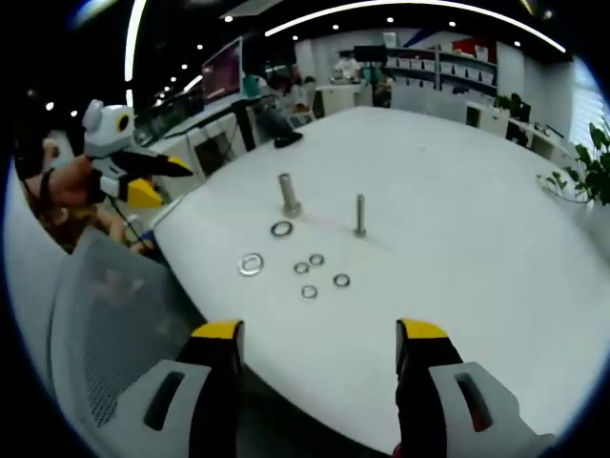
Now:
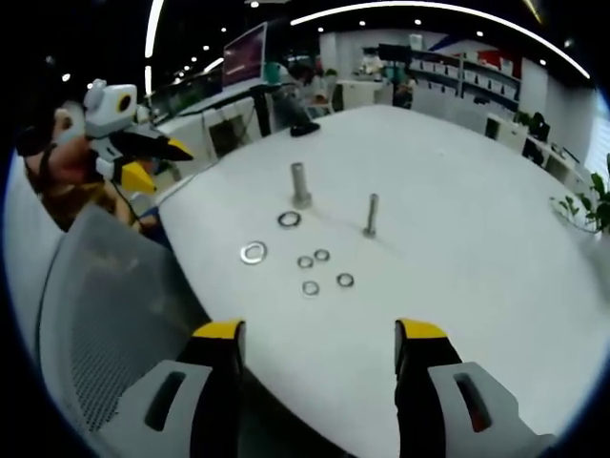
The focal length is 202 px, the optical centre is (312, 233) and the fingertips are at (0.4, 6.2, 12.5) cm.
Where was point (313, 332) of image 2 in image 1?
[315, 333]
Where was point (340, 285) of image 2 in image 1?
[337, 285]
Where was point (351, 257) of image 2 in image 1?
[345, 258]
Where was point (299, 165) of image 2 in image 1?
[286, 175]
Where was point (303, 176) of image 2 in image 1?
[291, 185]
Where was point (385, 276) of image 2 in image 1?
[379, 273]
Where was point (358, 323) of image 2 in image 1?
[358, 321]
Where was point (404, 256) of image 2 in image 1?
[396, 251]
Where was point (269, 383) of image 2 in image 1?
[272, 382]
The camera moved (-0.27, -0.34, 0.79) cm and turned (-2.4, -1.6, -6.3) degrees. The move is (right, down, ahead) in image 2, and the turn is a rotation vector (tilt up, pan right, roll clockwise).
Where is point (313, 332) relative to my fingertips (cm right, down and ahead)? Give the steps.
Same point in image 1: (315, 333)
Lens distortion: small
With the camera's turn undone = (315, 333) rotated by (2.4, 1.6, 6.3) degrees = (310, 323)
Shift in y = 323 − 332 = -9 px, too small to triangulate
Depth ≈ 17.5 cm
Right of the camera ≈ 0.1 cm
Down from the camera ≈ 9.4 cm
From the fingertips = (right, down, depth) − fingertips = (0.1, 9.4, 17.5) − (0.4, 6.2, 12.5) = (-0.3, 3.2, 5.0) cm
Between the fingers? no
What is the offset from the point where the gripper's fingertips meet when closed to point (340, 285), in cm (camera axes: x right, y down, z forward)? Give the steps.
Same point in image 1: (337, 285)
Lens distortion: small
With the camera's turn undone = (337, 285) rotated by (2.4, 1.6, 6.3) degrees = (337, 279)
Shift in y = 279 − 285 = -6 px, too small to triangulate
Depth ≈ 20.9 cm
Right of the camera ≈ 3.0 cm
Down from the camera ≈ 5.5 cm
From the fingertips = (right, down, depth) − fingertips = (3.0, 5.5, 20.9) − (0.4, 6.2, 12.5) = (2.6, -0.7, 8.4) cm
Between the fingers? no
